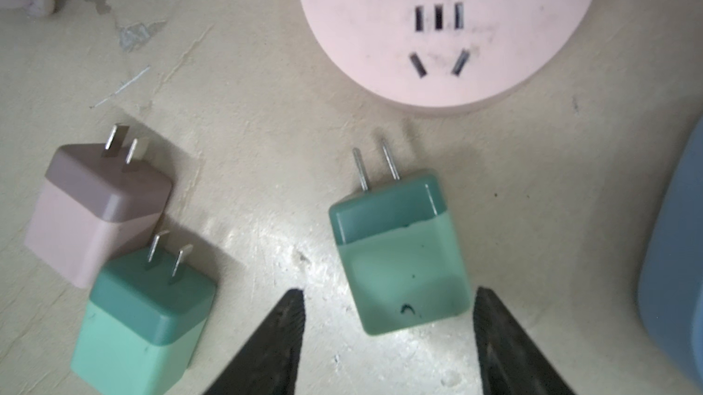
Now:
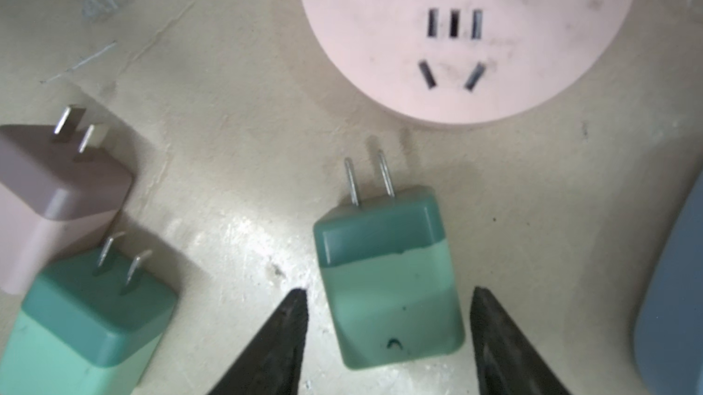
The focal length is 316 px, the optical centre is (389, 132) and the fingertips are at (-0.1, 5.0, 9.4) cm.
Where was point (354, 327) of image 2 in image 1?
[371, 296]
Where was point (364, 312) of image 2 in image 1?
[379, 281]
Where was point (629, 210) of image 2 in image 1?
[625, 176]
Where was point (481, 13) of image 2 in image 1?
[462, 5]
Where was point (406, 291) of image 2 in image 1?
[414, 260]
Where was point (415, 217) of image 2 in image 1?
[418, 194]
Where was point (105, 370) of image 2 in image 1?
[161, 348]
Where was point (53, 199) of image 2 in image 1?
[109, 204]
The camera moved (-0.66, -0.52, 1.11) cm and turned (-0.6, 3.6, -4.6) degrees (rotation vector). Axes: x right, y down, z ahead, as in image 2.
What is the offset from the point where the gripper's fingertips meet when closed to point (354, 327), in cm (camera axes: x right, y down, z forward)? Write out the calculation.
In image 1: (371, 296)
Lens distortion: small
Without the rotation = (371, 296) rotated by (0.6, -3.6, 4.6) degrees = (338, 290)
Disparity in y = 290 − 327 = -37 px
Pixels from centre = 290 − 132 = 158 px
Depth = (focal length × move down − pixels from centre × move ahead) / disparity = (316 × (-0.52) − 158 × 1.11) / (-37) = (-164.32 − 175.38) / (-37) = -339.7 / (-37) = 9.2 cm
Right of the camera ≈ -1.0 cm
Down from the camera ≈ 5.3 cm
From the fingertips = (right, down, depth) − fingertips = (-1.0, 5.3, 9.2) − (-0.1, 5.0, 9.4) = (-0.9, 0.3, -0.2) cm
Would the fingertips close on that exact spot? yes
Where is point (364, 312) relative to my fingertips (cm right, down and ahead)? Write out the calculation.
In image 1: (379, 281)
Lens distortion: small
Without the rotation = (379, 281) rotated by (0.6, -3.6, 4.6) degrees = (347, 276)
Disparity in y = 276 − 312 = -36 px
Pixels from centre = 276 − 132 = 144 px
Depth = (focal length × move down − pixels from centre × move ahead) / disparity = (316 × (-0.52) − 144 × 1.11) / (-36) = (-164.32 − 159.84) / (-36) = -324.16 / (-36) = 9.0 cm
Right of the camera ≈ -0.7 cm
Down from the camera ≈ 4.8 cm
From the fingertips = (right, down, depth) − fingertips = (-0.7, 4.8, 9.0) − (-0.1, 5.0, 9.4) = (-0.6, -0.2, -0.4) cm
Would the fingertips close on that exact spot? yes
